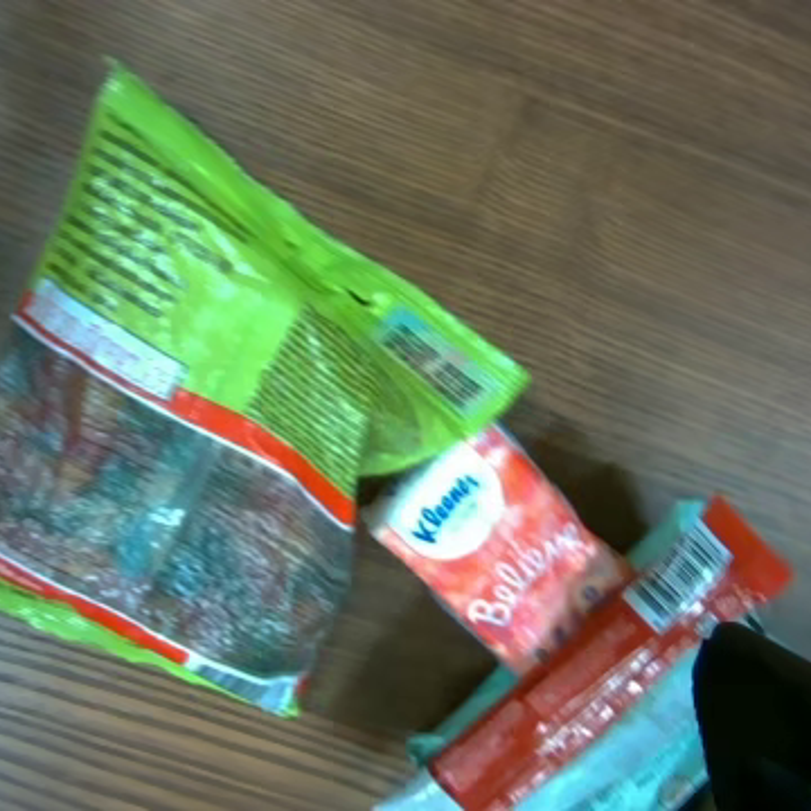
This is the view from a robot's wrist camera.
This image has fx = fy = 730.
If this image loads line by line from the bottom up, which of the green plastic snack packet near (230, 370) or the white label near (451, 498) appears on screen first? the white label
After a horizontal flip of the picture, which one should I tell a viewer is the rightmost, the white label near (451, 498) or the green plastic snack packet near (230, 370)? the green plastic snack packet
With y measured upward from the image's bottom edge, is the y of the white label near (451, 498) less than the y of the green plastic snack packet near (230, 370)? yes
If a pointer landed on the green plastic snack packet near (230, 370) when it was meant for the white label near (451, 498), which direction would correct it, left or right? right
